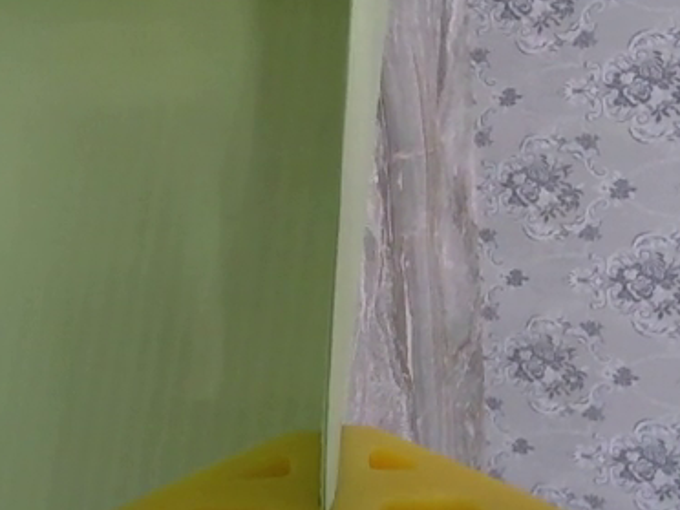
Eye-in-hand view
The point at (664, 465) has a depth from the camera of 0.452 m.
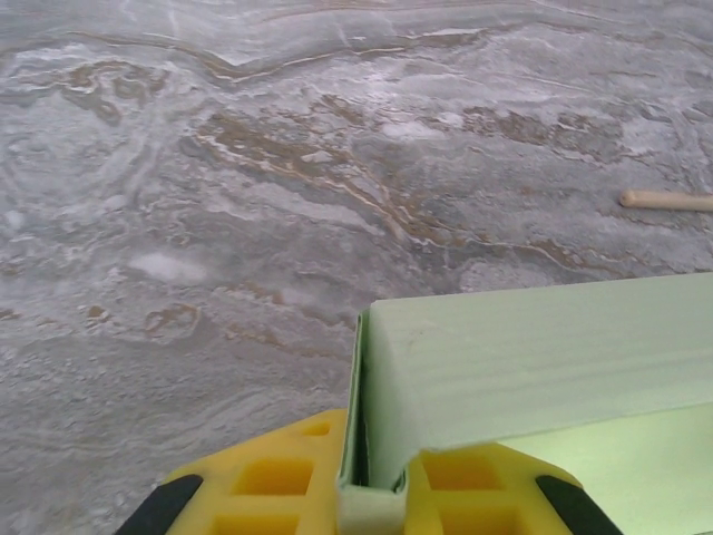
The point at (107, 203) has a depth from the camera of 0.202 m.
